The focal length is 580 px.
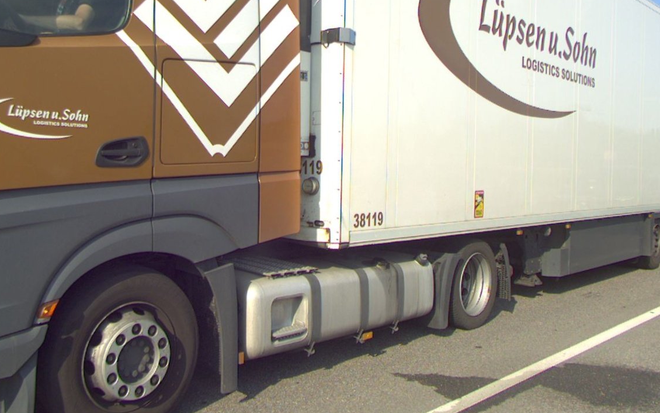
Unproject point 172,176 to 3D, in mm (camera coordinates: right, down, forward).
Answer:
(-889, -158, 3197)

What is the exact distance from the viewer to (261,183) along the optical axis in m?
3.72

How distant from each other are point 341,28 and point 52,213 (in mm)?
2391

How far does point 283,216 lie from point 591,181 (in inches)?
201

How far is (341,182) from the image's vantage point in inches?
167

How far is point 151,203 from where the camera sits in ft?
10.1

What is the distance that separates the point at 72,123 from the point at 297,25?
1.71 meters

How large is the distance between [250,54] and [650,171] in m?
7.72

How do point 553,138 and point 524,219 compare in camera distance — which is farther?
point 553,138

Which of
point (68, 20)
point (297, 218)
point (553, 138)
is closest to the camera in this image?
point (68, 20)

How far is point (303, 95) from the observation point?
169 inches

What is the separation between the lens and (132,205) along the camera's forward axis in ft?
9.90

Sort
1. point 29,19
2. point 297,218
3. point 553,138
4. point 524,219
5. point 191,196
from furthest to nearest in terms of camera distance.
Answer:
point 553,138
point 524,219
point 297,218
point 191,196
point 29,19

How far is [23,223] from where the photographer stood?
8.36 ft

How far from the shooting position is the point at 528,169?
6.38 meters

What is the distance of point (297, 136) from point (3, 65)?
219 centimetres

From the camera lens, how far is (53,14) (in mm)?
2809

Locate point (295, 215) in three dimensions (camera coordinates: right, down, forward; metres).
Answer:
(-0.25, 0.06, 4.23)

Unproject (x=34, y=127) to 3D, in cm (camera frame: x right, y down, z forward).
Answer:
(-143, -36, 263)

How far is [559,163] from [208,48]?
4.87 metres

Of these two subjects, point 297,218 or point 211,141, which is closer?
point 211,141

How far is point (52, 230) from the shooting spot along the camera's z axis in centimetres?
267

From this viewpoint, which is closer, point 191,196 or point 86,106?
point 86,106
